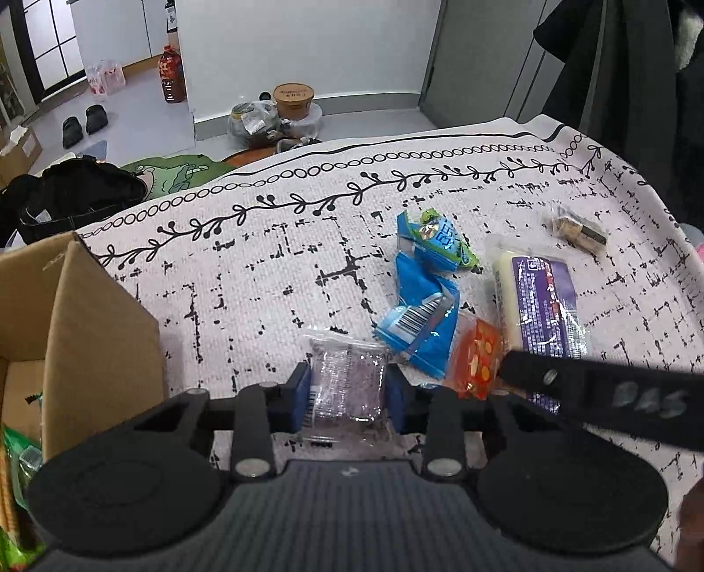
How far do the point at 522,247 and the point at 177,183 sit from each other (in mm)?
965

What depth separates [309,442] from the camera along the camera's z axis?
13.9cm

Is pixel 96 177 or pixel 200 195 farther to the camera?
pixel 96 177

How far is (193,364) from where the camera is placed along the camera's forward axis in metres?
0.160

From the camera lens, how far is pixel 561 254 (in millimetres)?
201

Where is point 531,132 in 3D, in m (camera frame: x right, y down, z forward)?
(0.212, -0.186, 0.302)

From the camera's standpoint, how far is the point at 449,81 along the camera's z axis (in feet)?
3.249

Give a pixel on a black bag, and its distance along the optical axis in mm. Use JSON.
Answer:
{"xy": [79, 193], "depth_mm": 597}

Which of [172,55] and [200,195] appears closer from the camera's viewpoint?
[200,195]

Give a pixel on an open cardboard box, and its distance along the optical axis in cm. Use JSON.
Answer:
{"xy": [101, 317], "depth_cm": 9.6}

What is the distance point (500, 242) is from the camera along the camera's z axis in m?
0.198

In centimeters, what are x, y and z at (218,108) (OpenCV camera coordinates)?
(-45.9, -65.2, 95.6)

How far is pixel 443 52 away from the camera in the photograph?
0.942 meters

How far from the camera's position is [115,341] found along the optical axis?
103mm

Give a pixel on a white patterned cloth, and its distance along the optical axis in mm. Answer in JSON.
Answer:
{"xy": [273, 263], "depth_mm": 189}

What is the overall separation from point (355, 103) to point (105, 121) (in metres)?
1.162

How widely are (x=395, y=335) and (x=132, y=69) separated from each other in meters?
2.329

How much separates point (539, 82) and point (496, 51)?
0.196m

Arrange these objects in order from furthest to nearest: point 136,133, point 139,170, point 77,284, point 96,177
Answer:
point 136,133 → point 139,170 → point 96,177 → point 77,284

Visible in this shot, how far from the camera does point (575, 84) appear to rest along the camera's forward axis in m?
0.332
